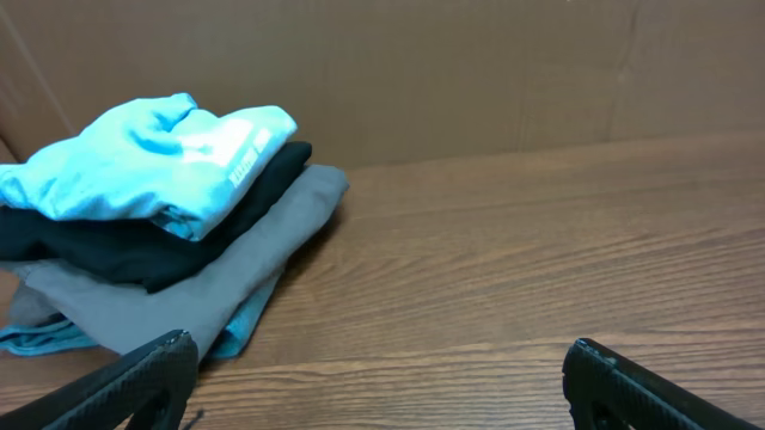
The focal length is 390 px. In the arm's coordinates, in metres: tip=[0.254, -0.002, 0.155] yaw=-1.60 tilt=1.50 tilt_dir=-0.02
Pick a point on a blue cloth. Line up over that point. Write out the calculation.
Blue cloth: at (163, 163)
Going straight down, the gripper lands: below the image
Offset right in the image ~ -0.188 m
Offset up in the image ~ 0.236 m
Image right, in the arm's axes = (cos(yaw), sin(yaw)) = (cos(-1.60), sin(-1.60)) = (-0.029, -1.000)
Image up, in the arm's axes = (-sin(yaw), cos(yaw)) = (1.000, -0.029)
Move = offset right * image right + offset up * image up = -0.188 * (-0.029, -1.000) + 0.236 * (1.000, -0.029) = (0.241, 0.181) m
Target = tip + move = (0.254, -0.002) + (0.241, 0.181) = (0.495, 0.179) m
Length of the move = sqrt(0.241**2 + 0.181**2) = 0.301 m
Lined up before the move (within 0.02 m)? 0.301 >= 0.02, so no
